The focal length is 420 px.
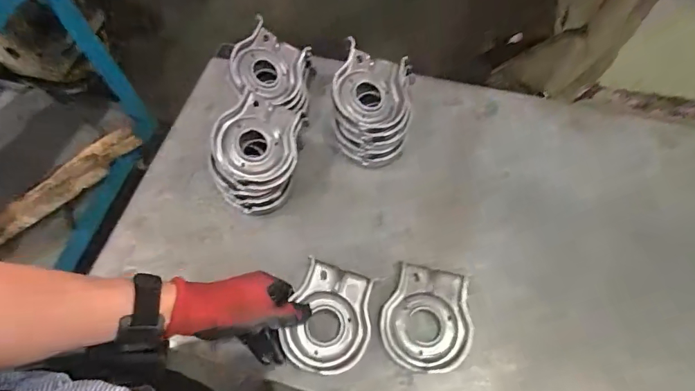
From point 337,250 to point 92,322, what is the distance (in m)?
0.30

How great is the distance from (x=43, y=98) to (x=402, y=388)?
63.65 inches

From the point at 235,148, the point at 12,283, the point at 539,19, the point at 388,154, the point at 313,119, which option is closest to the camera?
the point at 12,283

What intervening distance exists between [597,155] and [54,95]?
1.72m

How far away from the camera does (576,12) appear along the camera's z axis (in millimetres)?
1345

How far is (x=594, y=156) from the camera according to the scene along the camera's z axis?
2.038ft

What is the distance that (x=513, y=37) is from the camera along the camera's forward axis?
64.01 inches

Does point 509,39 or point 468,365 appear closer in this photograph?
point 468,365

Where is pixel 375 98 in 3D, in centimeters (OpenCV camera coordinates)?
(4.0, -14.0, 59.7)

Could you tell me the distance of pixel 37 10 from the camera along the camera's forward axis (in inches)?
58.76

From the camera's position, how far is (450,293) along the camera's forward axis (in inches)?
20.25

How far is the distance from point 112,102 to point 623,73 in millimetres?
1487

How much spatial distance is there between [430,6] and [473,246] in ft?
4.32

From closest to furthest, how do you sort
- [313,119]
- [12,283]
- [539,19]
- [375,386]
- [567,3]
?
1. [12,283]
2. [375,386]
3. [313,119]
4. [567,3]
5. [539,19]

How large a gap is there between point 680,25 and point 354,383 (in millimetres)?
640

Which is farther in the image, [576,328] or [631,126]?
[631,126]

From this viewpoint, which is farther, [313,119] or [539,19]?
[539,19]

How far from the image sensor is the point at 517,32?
168.2 cm

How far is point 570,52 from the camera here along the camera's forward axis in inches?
48.17

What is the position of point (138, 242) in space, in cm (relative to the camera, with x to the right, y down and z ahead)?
(-28.8, 6.6, 57.5)

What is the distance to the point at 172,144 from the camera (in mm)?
644

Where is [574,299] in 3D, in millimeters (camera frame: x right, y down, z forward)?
(277, 126, 507)

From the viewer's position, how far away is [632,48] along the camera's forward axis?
0.62m
